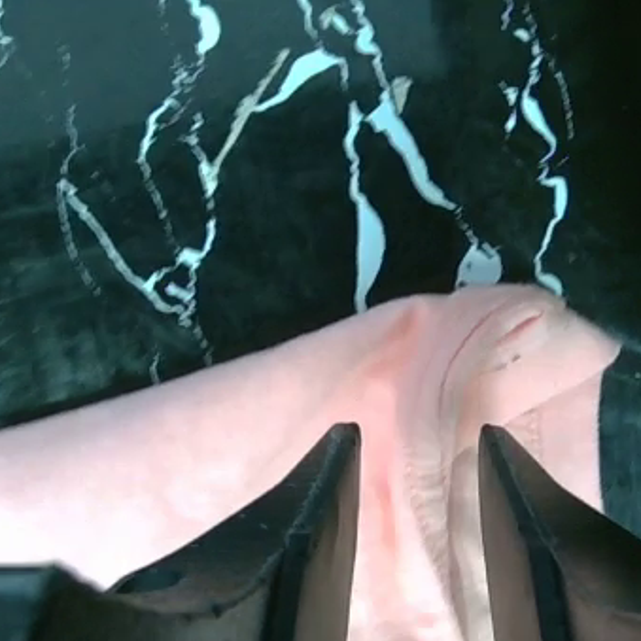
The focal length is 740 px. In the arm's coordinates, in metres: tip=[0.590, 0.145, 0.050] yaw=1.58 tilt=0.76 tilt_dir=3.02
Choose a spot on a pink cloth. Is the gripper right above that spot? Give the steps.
Pink cloth: at (97, 490)
Spot straight below the gripper: (406, 421)
Error right in the image ~ -0.071 m
Error up in the image ~ -0.014 m
Image right, in the arm's axes = (cos(yaw), sin(yaw)) = (cos(1.58), sin(1.58)) = (-0.009, 1.000)
Image up, in the arm's axes = (-sin(yaw), cos(yaw)) = (-1.000, -0.009)
Move = error right * image right + error up * image up = -0.071 * (-0.009, 1.000) + (-0.014) * (-1.000, -0.009) = (0.015, -0.071) m
Goal = tip + move = (0.590, 0.145) + (0.015, -0.071) = (0.605, 0.074) m
Distance to move = sqrt(0.015**2 + (-0.071)**2) = 0.073 m
Lined up (within 0.02 m)? 0.073 >= 0.02, so no
